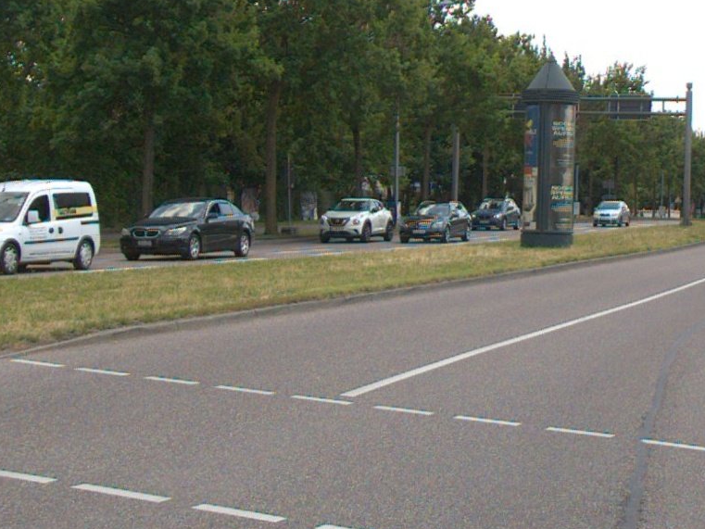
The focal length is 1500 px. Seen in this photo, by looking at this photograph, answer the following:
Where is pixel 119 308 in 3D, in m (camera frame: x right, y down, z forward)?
(-2.48, 0.44, 16.11)

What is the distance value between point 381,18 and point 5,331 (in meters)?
39.7

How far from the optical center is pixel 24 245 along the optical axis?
28.4 meters

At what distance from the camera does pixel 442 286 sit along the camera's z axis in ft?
80.3

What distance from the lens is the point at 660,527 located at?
7307 millimetres

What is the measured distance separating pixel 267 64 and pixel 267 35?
17.9 ft

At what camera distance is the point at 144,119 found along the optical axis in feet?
154

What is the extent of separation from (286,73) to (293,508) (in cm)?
4929

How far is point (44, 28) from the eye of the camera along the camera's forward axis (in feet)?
129

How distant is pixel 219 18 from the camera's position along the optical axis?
160ft

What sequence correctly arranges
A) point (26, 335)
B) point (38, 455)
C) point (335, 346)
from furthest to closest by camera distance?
point (335, 346)
point (26, 335)
point (38, 455)

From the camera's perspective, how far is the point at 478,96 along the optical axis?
243ft

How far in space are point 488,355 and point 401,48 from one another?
43.1 meters

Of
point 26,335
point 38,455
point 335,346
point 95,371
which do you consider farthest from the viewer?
point 335,346

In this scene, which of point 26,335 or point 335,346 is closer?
point 26,335

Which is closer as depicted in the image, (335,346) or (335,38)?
(335,346)

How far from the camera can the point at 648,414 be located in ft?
37.1

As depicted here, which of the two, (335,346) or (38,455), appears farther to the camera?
(335,346)

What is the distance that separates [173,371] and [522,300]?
11.0 meters

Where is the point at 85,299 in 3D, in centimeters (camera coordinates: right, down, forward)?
(-310, 39, 1759)

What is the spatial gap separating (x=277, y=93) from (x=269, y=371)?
4448 centimetres

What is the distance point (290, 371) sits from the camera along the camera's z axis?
42.0ft

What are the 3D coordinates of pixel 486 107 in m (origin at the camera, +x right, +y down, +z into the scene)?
(6.83, -7.66, 75.70)
